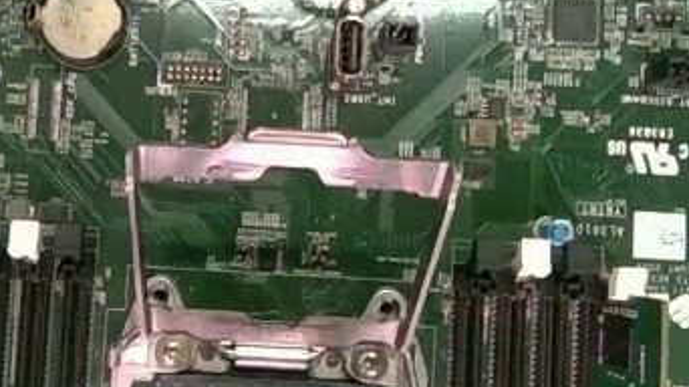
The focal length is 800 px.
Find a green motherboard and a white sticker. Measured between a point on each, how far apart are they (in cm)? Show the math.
Green motherboard: pixel (625, 115), depth ≈ 19.8 cm
White sticker: pixel (655, 228), depth ≈ 19.6 cm
Gap across the image ≈ 2.9 cm
Depth gap = 19.8 - 19.6 = 0.2 cm
Distance = sqrt(gap across the image^2 + depth gap^2) = sqrt(2.9^2 + 0.2^2) = 2.9 cm
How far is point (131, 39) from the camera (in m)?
0.20
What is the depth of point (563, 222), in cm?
18.8
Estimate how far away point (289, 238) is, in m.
0.20
